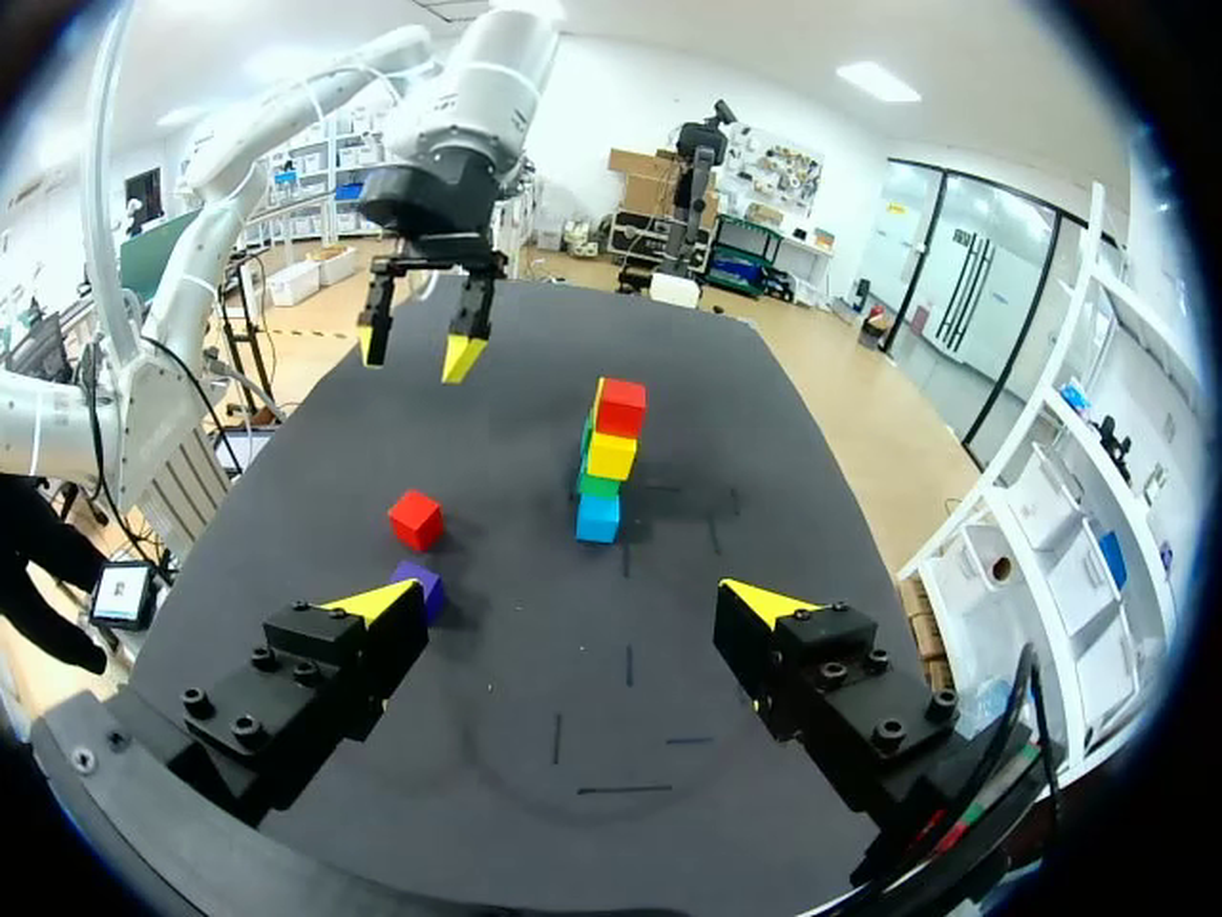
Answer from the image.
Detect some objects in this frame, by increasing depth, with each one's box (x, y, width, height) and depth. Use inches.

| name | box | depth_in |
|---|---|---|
| purple cube | [390, 562, 55, 63] | 9.5 |
| red cube | [596, 378, 51, 61] | 10.8 |
| red cube | [388, 491, 55, 61] | 10.8 |
| yellow cube | [586, 432, 52, 49] | 11.4 |
| blue cube | [577, 495, 44, 49] | 12.1 |
| green block | [579, 472, 42, 27] | 12.6 |
| white plastic bin | [267, 260, 54, 48] | 86.5 |
| white plastic bin | [317, 246, 40, 41] | 98.4 |
| cardboard box | [621, 174, 99, 57] | 129.7 |
| white pegboard | [720, 122, 105, 100] | 131.9 |

